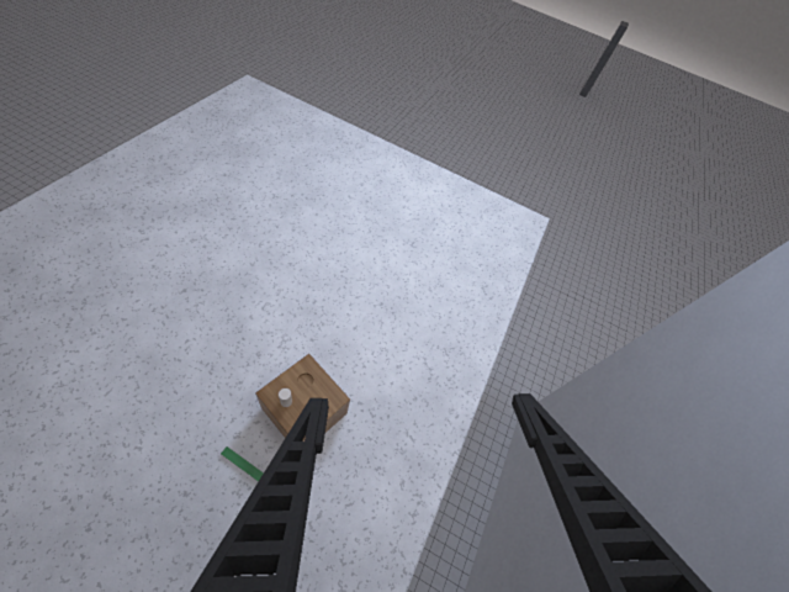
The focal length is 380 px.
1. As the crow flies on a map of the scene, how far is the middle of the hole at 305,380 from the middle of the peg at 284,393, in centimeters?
About 3.0cm.
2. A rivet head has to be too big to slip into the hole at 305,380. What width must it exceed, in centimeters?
About 1.8cm.
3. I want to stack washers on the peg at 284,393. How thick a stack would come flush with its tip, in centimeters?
About 2.6cm.
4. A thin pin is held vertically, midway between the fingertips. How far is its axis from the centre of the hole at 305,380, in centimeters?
About 12.4cm.
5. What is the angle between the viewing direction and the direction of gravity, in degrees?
About 35 degrees.
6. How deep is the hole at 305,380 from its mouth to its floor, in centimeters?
About 0.4cm.
